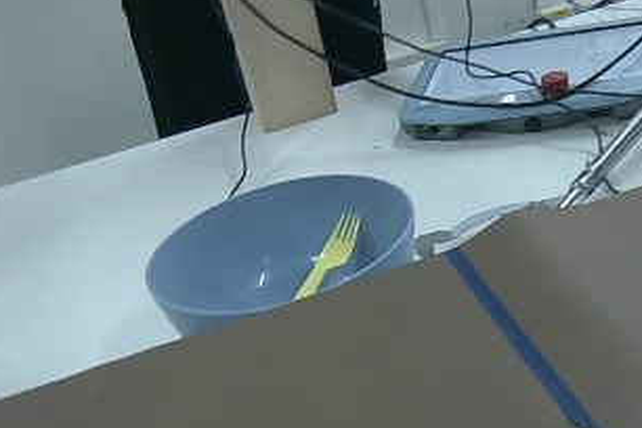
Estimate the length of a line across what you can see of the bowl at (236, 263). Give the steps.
Real size ≈ 19.7 cm
Edge pixels: (149, 287), (410, 200)
Apparent size = √((410 - 149)² + (287 - 200)²) = 275 px
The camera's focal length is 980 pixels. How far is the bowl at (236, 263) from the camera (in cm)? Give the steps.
Depth = focal length × real size / apparent size = 980 × 19.7 / 275 = 70.2 cm
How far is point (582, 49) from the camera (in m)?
1.079
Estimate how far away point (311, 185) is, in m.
0.775
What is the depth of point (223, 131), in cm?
118.2
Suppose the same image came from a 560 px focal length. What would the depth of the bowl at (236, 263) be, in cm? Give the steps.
Depth = focal length × real size / apparent size = 560 × 19.7 / 275 = 40.1 cm
